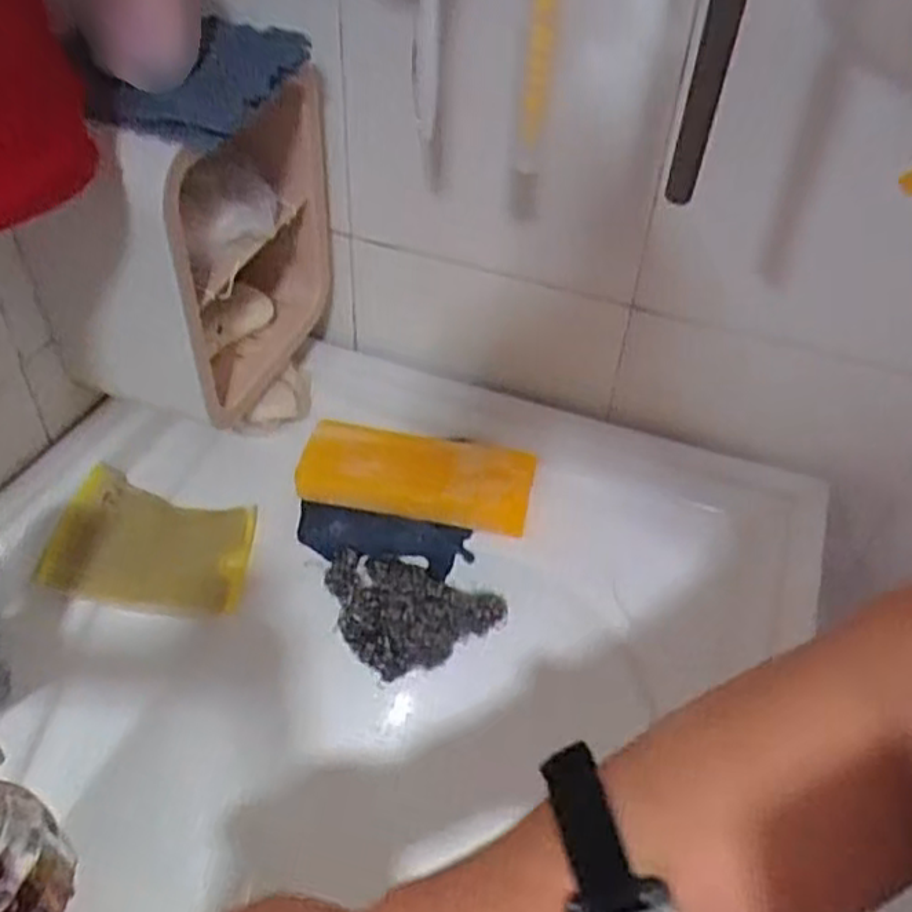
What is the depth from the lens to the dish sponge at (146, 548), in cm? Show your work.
Edge pixels: (55, 525), (246, 582)
True size parallel to the image plane ~ 12.0 cm
Size in the image = sqrt((246 - 55)**2 + (582 - 525)**2) = 199 px
Focal length ~ 890 px
Depth = focal length * true size / size in the image = 890 * 12.0 / 199 = 53.7 cm
